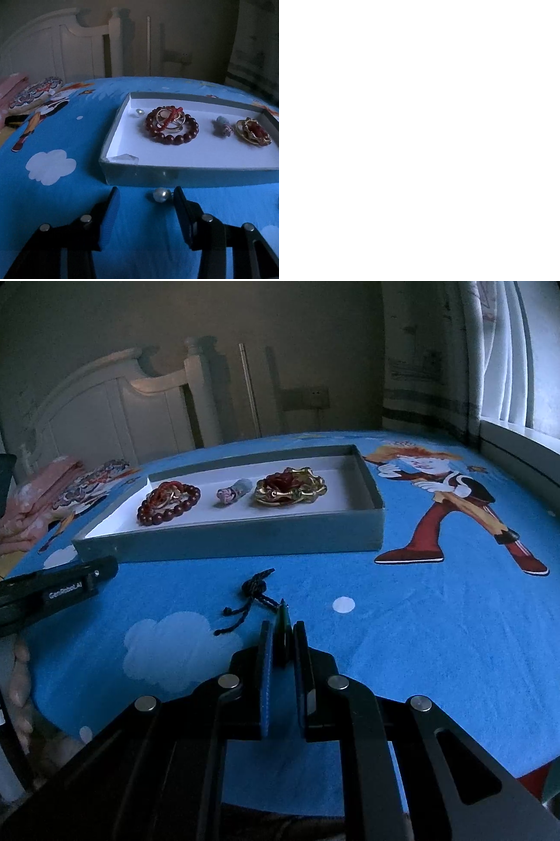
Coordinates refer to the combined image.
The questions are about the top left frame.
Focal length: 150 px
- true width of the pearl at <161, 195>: 1.5 cm.
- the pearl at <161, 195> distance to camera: 12.1 cm.
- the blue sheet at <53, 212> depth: 11.1 cm.
